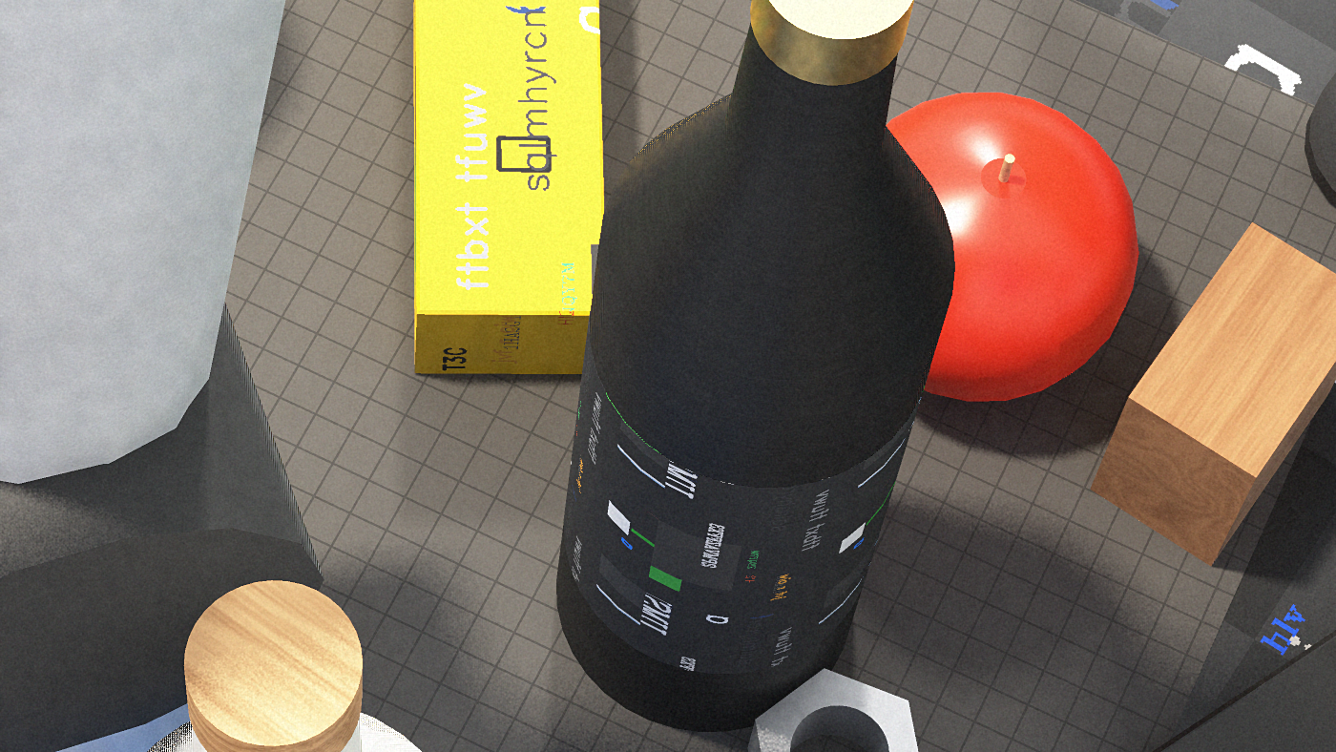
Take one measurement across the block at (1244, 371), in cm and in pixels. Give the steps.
Physical span ≈ 8.1 cm
Endpoints: (1142, 522), (1318, 263)
Apparent span = sqrt((1318 - 1142)^2 + (522 - 263)^2) = 313 px
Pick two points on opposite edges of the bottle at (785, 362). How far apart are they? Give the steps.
Physical span ≈ 7.4 cm
Endpoints: (587, 337), (925, 381)
Apparent span = sqrt((925 - 587)^2 + (381 - 337)^2) = 341 px
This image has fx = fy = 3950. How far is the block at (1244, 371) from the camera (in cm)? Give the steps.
Depth = focal length * physical span / apparent span = 3950 * 8.1 / 313 = 102.2 cm
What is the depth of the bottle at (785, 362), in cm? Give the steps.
Depth = focal length * physical span / apparent span = 3950 * 7.4 / 341 = 85.7 cm
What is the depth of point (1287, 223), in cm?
106.4
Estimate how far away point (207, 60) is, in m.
0.636
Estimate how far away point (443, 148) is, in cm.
101.4
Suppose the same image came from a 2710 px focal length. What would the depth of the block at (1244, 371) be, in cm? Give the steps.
Depth = focal length * physical span / apparent span = 2710 * 8.1 / 313 = 70.1 cm
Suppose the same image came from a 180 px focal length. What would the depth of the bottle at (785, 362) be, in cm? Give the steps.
Depth = focal length * physical span / apparent span = 180 * 7.4 / 341 = 3.9 cm
